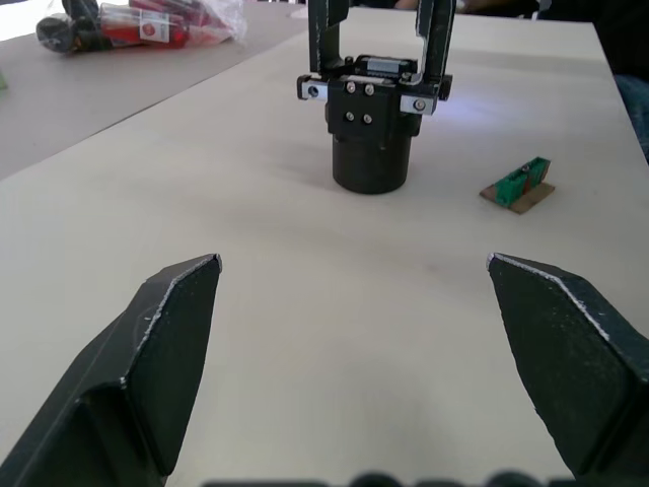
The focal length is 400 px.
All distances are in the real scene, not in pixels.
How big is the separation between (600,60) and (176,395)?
0.560 meters

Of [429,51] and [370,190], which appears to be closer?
[429,51]

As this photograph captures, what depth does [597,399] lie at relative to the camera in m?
0.064

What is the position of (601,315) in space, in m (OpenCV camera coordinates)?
(0.046, 0.012, 0.066)

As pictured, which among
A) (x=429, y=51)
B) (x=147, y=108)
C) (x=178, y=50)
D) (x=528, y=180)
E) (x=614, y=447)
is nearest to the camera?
(x=614, y=447)

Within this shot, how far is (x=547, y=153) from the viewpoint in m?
0.279

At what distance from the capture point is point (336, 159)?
23.9 cm

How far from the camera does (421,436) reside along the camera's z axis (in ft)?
0.419

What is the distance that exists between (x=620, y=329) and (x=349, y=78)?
0.183 m

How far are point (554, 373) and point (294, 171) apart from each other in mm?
213

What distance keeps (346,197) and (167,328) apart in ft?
0.598

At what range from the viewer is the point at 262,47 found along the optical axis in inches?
20.05

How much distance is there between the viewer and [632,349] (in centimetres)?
6.0

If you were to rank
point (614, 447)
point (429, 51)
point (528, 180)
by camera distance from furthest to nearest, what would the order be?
1. point (528, 180)
2. point (429, 51)
3. point (614, 447)

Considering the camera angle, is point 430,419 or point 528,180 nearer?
point 430,419

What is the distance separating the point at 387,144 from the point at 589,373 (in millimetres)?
168

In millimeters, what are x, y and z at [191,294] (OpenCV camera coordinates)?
(-27, 11, 82)

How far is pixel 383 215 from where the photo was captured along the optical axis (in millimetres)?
229

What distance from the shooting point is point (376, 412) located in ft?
0.443

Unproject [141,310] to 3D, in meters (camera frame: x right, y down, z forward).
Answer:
(-0.032, 0.012, 0.069)

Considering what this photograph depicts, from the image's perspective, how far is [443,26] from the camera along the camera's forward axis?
0.600 feet

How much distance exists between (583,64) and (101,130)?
0.498 m
